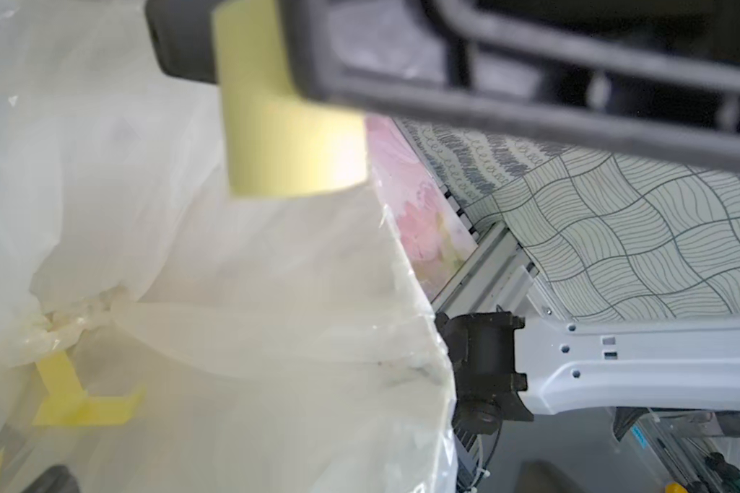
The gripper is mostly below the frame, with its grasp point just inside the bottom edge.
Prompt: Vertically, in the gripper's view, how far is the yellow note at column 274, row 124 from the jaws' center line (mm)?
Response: Up 71 mm

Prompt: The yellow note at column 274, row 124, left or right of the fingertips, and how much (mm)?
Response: Left 3 mm

